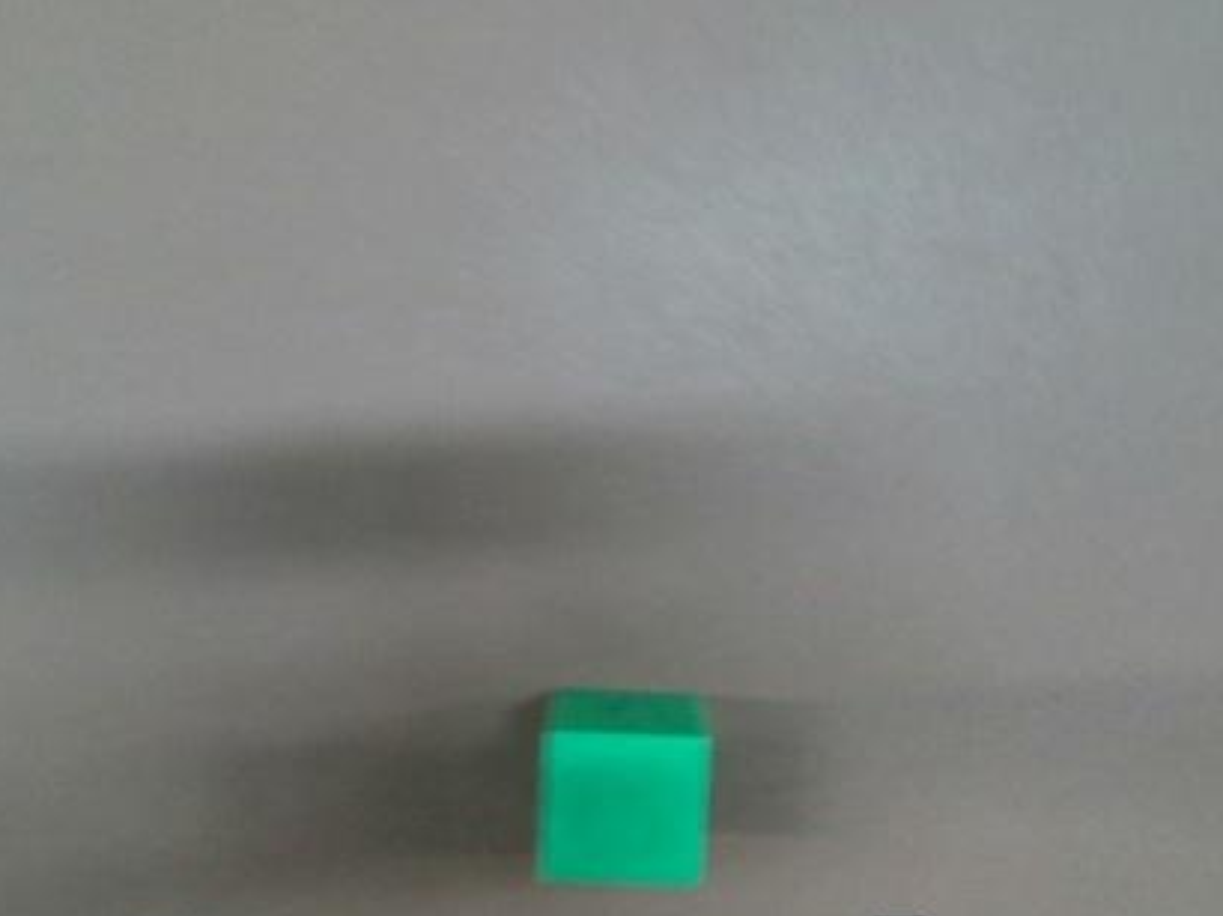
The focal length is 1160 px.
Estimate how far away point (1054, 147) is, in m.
0.261
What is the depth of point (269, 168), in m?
0.264
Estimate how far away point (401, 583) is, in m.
0.276
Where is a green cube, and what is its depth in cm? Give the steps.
Location: (624, 756)
Edges: (622, 881), (628, 693)
Apparent size = √((628 - 622)² + (881 - 693)²) = 188 px
Physical size ≈ 4.2 cm
Depth = focal length · physical size / apparent size = 1160 · 4.2 / 188 = 25.9 cm
